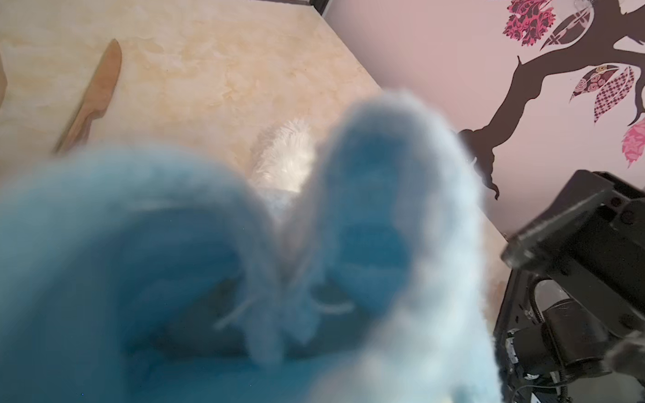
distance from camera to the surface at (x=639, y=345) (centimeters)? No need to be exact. Depth: 11 centimeters.
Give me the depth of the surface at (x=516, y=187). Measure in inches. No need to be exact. Looks like 26 inches.
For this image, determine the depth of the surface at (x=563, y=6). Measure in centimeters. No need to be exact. Maybe 50 centimeters.
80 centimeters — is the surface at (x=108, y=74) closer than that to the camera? Yes
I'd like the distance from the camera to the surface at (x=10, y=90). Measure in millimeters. Approximately 321 millimeters.
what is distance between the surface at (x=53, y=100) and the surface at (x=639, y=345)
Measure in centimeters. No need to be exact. 47 centimeters or so.
